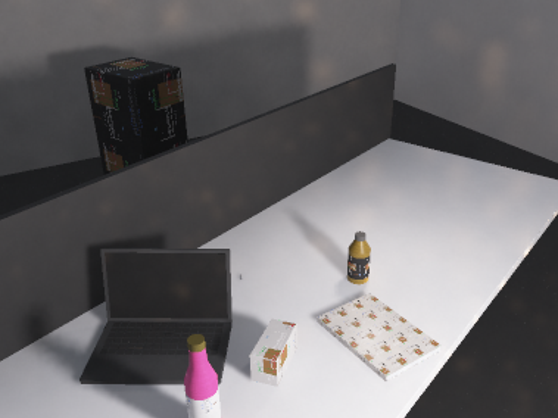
From the camera's point of view, is the box seen at <274, 352> or the bottle seen at <358, 259> farther away?
A. the box
B. the bottle
B
How far away from the viewer does point <174, 326> sit?
A. 0.73m
B. 1.36m
C. 0.39m
D. 0.21m
B
Quick one: depth of point <143, 299>?
A. 1.37m
B. 2.46m
A
Which of the book seen at <379, 336> or point <170, 239> is the shorter distance from the camera?
A. the book seen at <379, 336>
B. point <170, 239>
A
Distance of point <174, 326> relative to the box seen at <274, 352>?
A. 0.30m
B. 0.12m
C. 0.07m
D. 0.19m
A
Estimate the camera's range to point <172, 340>.
A. 0.35m
B. 1.32m
C. 0.68m
D. 2.56m
B
What's the depth of point <345, 315> in this frame?
A. 1.38m
B. 2.09m
A
